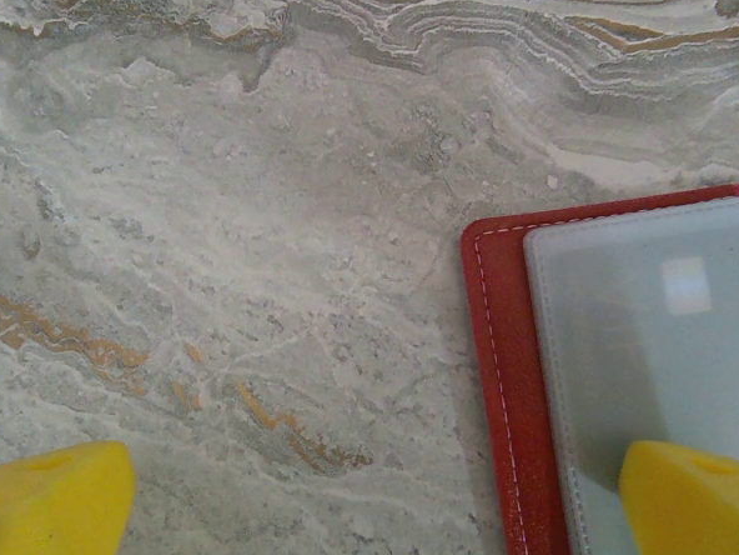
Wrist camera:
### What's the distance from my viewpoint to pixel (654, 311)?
Close to 0.101 metres.

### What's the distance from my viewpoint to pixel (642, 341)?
Close to 0.100 metres.

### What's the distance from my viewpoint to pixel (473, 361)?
Close to 0.106 metres.

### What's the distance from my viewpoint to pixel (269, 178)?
Close to 0.113 metres.

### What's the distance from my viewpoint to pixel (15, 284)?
Close to 0.113 metres.

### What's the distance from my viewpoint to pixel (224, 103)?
Close to 0.116 metres.

